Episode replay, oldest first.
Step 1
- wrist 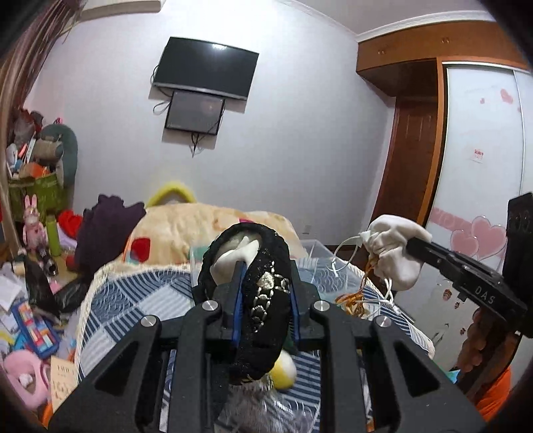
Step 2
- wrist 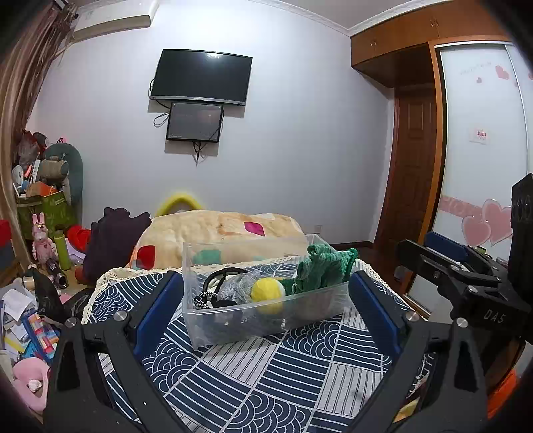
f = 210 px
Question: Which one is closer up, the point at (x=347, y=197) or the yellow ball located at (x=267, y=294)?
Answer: the yellow ball located at (x=267, y=294)

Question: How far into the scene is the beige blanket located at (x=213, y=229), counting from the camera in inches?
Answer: 30.5 in

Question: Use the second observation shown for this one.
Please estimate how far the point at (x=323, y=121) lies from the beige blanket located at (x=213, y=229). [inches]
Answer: 58.3 in

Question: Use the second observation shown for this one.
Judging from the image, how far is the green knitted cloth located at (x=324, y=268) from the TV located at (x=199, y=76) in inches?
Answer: 61.1 in

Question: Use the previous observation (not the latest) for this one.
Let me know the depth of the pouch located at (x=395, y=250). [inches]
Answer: 5.9 in

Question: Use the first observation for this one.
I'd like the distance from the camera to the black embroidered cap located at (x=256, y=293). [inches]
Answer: 3.6 in

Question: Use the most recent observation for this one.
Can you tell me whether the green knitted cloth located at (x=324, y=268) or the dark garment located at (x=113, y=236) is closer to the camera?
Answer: the green knitted cloth

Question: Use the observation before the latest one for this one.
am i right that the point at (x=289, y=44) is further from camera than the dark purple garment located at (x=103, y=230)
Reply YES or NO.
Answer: YES

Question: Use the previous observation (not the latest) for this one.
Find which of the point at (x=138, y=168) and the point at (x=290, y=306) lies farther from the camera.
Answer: the point at (x=138, y=168)

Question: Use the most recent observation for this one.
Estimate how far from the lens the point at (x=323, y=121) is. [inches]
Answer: 66.4 in

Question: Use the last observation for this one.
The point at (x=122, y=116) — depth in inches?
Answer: 44.5 in

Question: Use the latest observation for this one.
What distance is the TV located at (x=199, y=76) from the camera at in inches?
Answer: 47.1 in

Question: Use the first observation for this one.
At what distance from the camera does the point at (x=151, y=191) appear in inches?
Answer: 54.5 in

